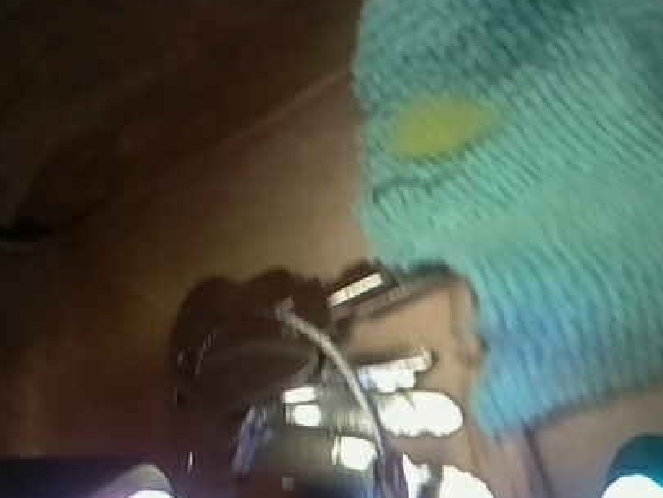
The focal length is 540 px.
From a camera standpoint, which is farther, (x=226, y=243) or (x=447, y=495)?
(x=226, y=243)

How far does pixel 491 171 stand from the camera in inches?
3.36

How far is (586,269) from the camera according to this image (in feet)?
0.25

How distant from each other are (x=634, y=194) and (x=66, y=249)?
10.8 cm

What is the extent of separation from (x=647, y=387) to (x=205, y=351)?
7.5 centimetres

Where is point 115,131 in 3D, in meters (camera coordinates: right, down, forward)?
(-0.043, -0.023, 0.111)

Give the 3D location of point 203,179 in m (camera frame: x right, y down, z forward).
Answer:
(-0.025, -0.014, 0.110)

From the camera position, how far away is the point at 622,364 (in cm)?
7.3

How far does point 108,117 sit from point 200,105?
0.02 metres

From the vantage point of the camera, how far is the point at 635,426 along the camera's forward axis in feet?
0.23

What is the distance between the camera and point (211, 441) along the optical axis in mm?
99

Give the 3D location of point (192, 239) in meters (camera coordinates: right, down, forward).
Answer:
(-0.028, -0.002, 0.109)

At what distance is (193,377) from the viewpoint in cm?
10.3

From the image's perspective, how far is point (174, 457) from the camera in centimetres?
10.2

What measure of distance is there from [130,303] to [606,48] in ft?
0.32

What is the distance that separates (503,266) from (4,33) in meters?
0.09

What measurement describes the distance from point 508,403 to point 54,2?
9.5 cm

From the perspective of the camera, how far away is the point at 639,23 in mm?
73

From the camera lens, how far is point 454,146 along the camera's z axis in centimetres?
8.7
